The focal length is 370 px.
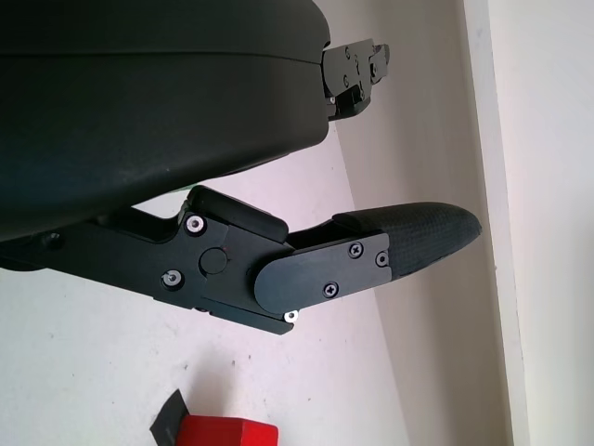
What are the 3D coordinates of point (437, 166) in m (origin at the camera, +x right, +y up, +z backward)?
(0.216, 0.080, -0.553)

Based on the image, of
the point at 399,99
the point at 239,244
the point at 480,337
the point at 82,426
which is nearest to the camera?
the point at 239,244

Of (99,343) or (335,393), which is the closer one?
(99,343)

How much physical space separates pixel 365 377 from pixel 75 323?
0.488 m

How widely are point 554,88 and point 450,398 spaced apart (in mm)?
606

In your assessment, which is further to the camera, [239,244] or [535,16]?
[535,16]

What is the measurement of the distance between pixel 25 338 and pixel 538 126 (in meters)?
0.604

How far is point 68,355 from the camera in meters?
0.162

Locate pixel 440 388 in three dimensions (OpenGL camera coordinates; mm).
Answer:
(296, -347, -741)

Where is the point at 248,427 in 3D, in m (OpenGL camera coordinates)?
(-0.027, -0.118, -0.206)

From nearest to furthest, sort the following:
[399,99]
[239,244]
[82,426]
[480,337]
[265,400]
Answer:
[239,244], [82,426], [265,400], [399,99], [480,337]

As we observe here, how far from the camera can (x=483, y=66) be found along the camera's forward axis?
1.489 feet

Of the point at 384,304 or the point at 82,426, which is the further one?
the point at 384,304

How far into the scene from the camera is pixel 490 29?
0.469 meters

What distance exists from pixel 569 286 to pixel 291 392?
523 mm

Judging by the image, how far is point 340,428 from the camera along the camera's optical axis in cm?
45.2

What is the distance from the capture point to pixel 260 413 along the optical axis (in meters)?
0.297

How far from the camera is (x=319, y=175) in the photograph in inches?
19.04

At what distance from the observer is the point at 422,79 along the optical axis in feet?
1.654

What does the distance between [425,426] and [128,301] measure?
0.834m

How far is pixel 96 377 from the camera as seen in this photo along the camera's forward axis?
17.3 centimetres

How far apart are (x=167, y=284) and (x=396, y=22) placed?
51.6cm

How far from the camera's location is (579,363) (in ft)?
2.157
